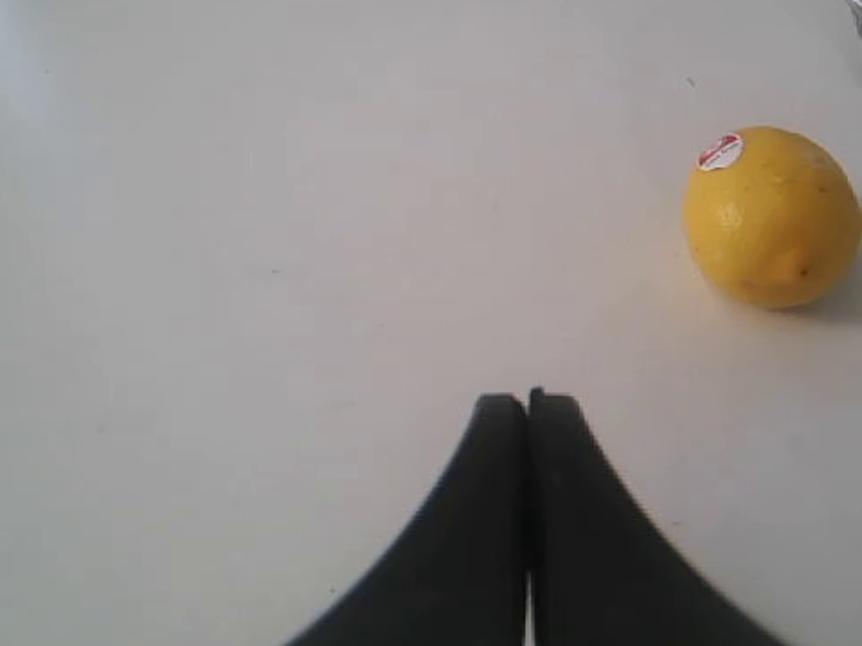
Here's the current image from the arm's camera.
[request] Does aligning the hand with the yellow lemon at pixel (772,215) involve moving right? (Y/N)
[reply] Y
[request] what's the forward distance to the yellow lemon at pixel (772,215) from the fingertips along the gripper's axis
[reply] 5.9 in
